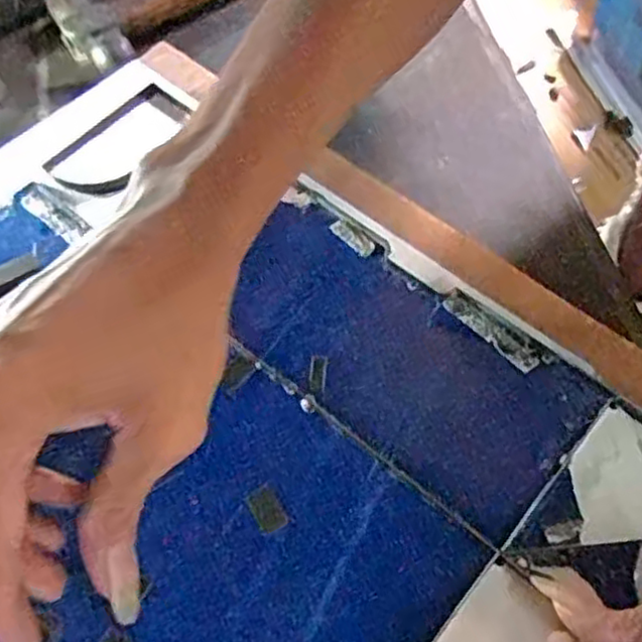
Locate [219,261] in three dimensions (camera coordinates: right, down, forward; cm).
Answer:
(-3.3, -1.9, 23.4)

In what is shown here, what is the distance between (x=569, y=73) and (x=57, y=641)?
1315 millimetres

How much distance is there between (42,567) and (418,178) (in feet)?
0.828

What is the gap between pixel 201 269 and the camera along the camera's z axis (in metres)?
0.231

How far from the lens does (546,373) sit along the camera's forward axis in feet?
0.951

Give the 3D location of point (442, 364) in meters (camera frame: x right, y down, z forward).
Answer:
(0.052, 0.018, 0.296)

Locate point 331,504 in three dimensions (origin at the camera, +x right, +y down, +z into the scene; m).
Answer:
(0.004, 0.070, 0.270)

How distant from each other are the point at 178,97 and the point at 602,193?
37.57 inches

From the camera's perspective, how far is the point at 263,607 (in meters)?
0.254

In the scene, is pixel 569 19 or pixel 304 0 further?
pixel 569 19

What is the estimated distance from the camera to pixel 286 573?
0.849 ft

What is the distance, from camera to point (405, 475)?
10.75 inches

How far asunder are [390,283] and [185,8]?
0.779 feet

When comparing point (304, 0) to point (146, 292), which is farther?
point (304, 0)

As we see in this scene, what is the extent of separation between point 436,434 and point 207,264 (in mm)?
117

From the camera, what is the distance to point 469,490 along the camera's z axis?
26.9cm

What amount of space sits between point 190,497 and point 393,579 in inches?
3.21

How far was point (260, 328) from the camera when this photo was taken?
1.013ft

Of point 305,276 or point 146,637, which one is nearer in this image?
point 146,637

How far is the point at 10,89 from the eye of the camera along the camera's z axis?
0.418 meters

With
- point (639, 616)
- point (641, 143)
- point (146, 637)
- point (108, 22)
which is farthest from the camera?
point (641, 143)

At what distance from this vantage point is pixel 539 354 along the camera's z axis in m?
0.294

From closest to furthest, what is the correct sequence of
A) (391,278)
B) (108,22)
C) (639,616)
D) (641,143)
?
(639,616) → (391,278) → (108,22) → (641,143)
